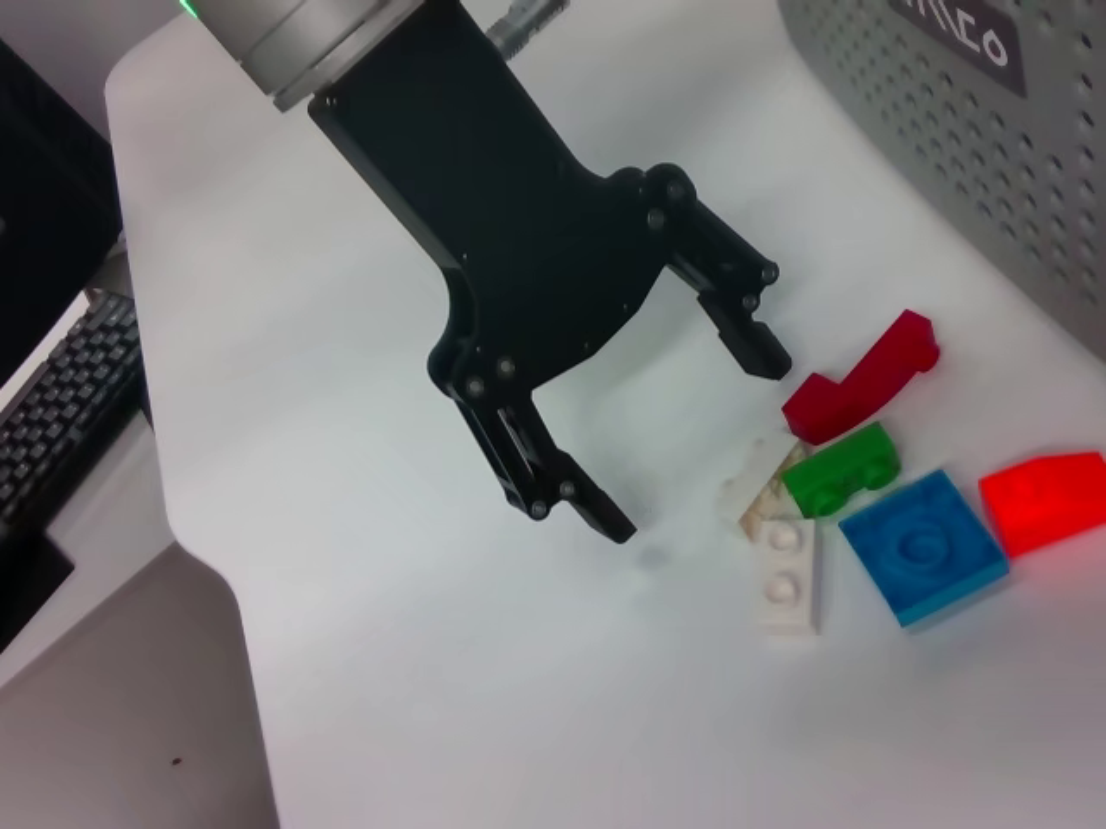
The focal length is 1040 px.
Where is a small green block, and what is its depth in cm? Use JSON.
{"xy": [861, 461], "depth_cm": 29.7}
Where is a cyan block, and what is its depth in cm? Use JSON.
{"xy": [920, 539], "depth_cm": 28.0}
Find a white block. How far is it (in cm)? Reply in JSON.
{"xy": [785, 548], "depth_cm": 30.1}
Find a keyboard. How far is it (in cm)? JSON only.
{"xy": [82, 396], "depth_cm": 82.6}
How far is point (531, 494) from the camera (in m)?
0.292
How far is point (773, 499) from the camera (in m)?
0.314
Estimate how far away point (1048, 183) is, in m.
0.247
